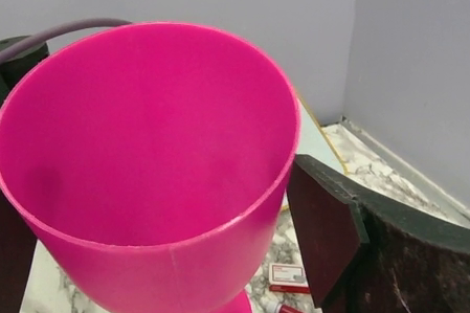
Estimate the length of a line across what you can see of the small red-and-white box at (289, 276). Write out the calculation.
Actual size ≈ 3.9 cm
Endpoints: (289, 264), (289, 292)
Size in the image = 292 - 264 = 28 px
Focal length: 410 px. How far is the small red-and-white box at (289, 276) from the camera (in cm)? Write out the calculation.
Depth = focal length * actual size / size in the image = 410 * 3.9 / 28 = 57.1 cm
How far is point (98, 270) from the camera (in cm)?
10.1
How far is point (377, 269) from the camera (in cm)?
8.0
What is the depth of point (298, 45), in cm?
85.6
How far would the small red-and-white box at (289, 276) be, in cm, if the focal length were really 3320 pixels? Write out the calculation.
Depth = focal length * actual size / size in the image = 3320 * 3.9 / 28 = 462.4 cm
